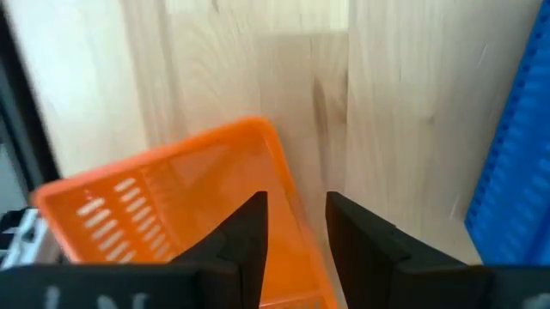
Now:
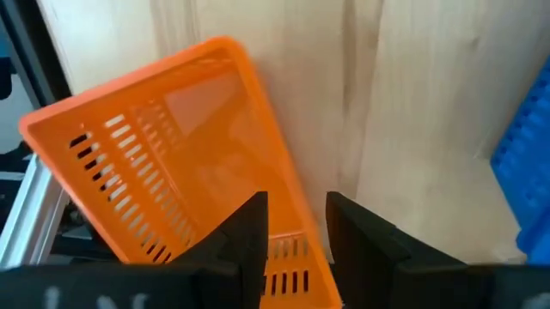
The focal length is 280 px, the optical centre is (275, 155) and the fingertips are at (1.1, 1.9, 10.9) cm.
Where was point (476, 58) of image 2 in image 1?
[436, 131]
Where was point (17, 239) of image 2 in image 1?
out of view
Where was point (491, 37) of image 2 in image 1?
[445, 114]
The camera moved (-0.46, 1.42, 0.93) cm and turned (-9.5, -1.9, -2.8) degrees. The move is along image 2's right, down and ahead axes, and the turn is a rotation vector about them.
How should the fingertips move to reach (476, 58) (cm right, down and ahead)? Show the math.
Match in image 1: (436, 131)
Lens distortion: small
Without the rotation = (436, 131) rotated by (9.5, 1.9, 2.8) degrees = (455, 91)
Parallax in y = 91 - 58 = 33 px
Pixels from centre = 91 - 155 = -64 px
Depth = (focal length * move down - pixels from centre * move ahead) / parallax = (280 * 1.42 - (-64) * 0.93) / 33 = (397.6 - (-59.52)) / 33 = 457.12 / 33 = 13.9 cm
Right of the camera ~ 10.2 cm
Down from the camera ~ -4.9 cm
From the fingertips = (right, down, depth) - fingertips = (10.2, -4.9, 13.9) - (1.1, 1.9, 10.9) = (9.1, -6.8, 3.0) cm
Would closing now pinch that exact spot? no
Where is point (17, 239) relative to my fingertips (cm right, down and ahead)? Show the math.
Match in image 1: out of view, so can't triangulate
Depth by eye ~ 17.0 cm
Right of the camera ~ -15.9 cm
Down from the camera ~ 5.2 cm
From the fingertips = (right, down, depth) - fingertips = (-15.9, 5.2, 17.0) - (1.1, 1.9, 10.9) = (-17.0, 3.3, 6.1) cm
Would closing now pinch that exact spot? no
